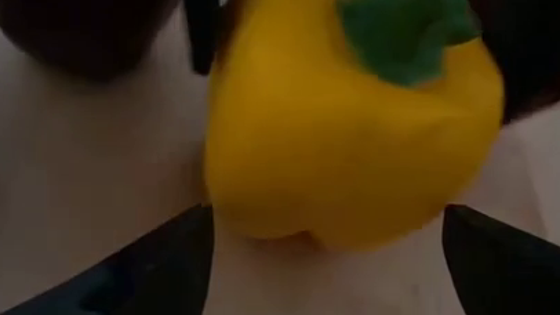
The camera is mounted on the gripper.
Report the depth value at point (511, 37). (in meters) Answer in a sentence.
Point (511, 37) appears at a camera distance of 0.115 m.

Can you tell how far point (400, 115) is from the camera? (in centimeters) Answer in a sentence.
Along the camera's viewing axis, point (400, 115) is 9.4 cm out.

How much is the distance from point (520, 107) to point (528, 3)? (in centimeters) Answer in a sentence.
The 3D distance between point (520, 107) and point (528, 3) comes to 2.7 cm.

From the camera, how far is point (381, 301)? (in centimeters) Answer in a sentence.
Along the camera's viewing axis, point (381, 301) is 14.5 cm out.

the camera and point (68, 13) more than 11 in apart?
No

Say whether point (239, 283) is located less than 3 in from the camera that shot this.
No

